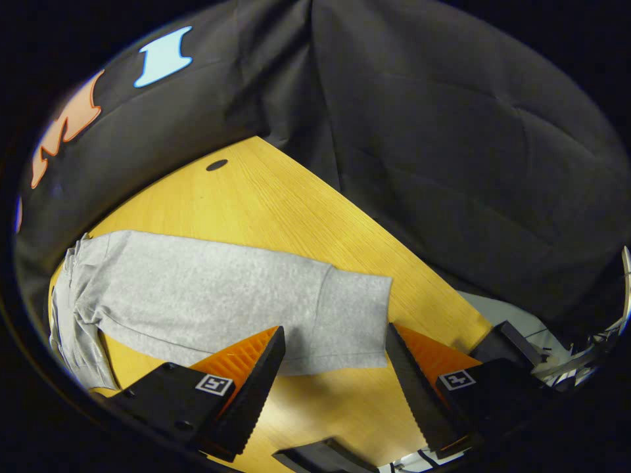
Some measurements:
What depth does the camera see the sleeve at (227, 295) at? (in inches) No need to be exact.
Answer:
8
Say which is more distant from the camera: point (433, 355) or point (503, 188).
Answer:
point (503, 188)
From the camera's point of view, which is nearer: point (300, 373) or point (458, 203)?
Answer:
point (300, 373)
